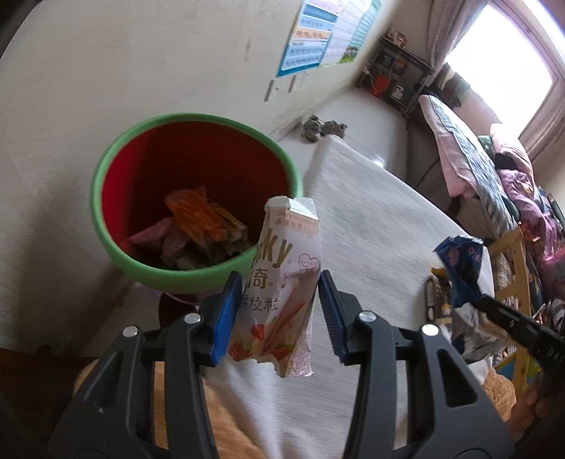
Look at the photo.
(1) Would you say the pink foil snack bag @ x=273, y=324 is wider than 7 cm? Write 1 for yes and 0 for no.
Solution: 0
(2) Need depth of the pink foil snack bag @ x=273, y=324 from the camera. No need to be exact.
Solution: About 10 cm.
